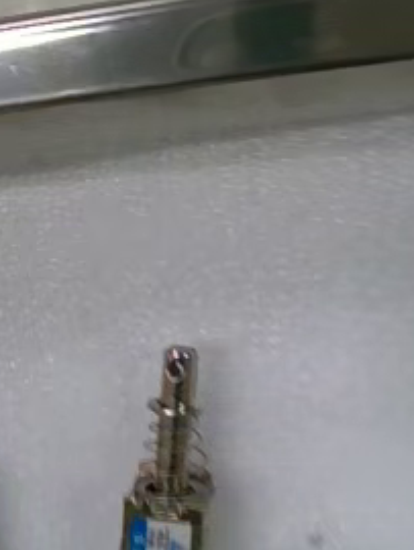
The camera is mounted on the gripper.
Operator: What's the camera depth reading for the surface at column 329, row 198?
Robot: 13.6 centimeters
Operator: Give the depth of the surface at column 74, row 58 relative to the camera.
Robot: 10.6 centimeters
Operator: how far is it the surface at column 329, row 198 to the surface at column 17, row 161
Robot: 5.3 centimeters
Operator: Depth estimate for the surface at column 17, row 161, please.
Robot: 13.6 centimeters
Operator: What depth does the camera see the surface at column 143, row 544 at?
Robot: 13.0 centimeters
Operator: How far is the surface at column 117, row 241 from me, looking through this camera?
Robot: 13.8 centimeters
Operator: What's the straight distance from the surface at column 117, row 241 over to the surface at column 74, row 58?
Robot: 4.0 centimeters
Operator: the depth at the surface at column 178, row 414?
Robot: 13.9 centimeters
